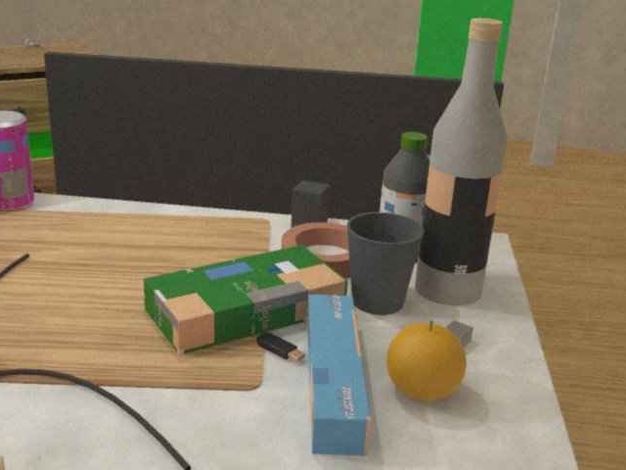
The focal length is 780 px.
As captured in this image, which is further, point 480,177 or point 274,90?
point 274,90

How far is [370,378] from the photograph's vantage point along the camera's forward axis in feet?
2.412

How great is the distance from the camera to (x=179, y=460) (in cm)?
60.8

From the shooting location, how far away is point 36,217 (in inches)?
40.01

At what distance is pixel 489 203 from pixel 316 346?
25.3 cm

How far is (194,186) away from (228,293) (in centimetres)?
63.9

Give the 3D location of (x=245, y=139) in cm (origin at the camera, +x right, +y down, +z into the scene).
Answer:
(-11.8, -16.5, 134.7)

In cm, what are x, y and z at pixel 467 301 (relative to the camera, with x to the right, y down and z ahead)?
(17.0, 7.3, 87.0)

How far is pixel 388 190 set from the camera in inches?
36.61

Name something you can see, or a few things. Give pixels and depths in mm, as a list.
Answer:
- can [5, 160]: 997 mm
- plug [280, 347]: 756 mm
- box [336, 378]: 670 mm

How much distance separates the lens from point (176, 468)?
0.610 metres

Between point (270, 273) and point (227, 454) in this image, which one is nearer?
point (227, 454)

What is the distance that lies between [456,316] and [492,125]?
0.207 m

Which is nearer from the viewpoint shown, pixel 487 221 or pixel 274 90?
pixel 487 221

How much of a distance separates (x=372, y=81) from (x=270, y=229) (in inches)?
15.23

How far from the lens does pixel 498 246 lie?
1016 millimetres

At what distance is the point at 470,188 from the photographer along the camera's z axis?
31.91 inches

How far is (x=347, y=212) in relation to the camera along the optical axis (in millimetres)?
1386
